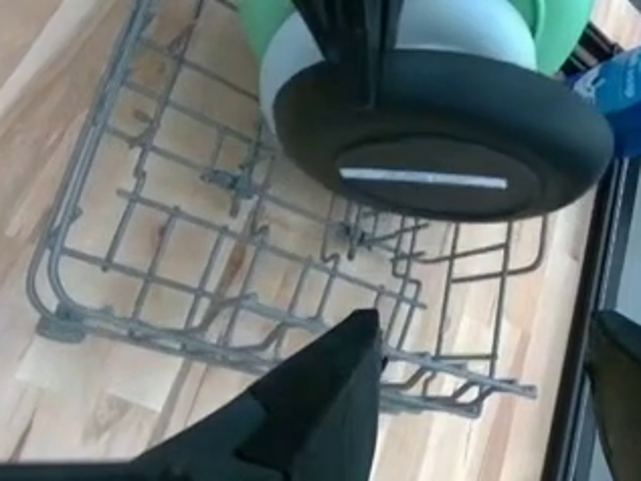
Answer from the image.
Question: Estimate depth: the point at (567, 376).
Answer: 0.641 m

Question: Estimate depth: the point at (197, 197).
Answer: 0.491 m

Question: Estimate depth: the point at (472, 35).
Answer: 0.384 m

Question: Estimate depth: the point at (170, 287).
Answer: 0.470 m

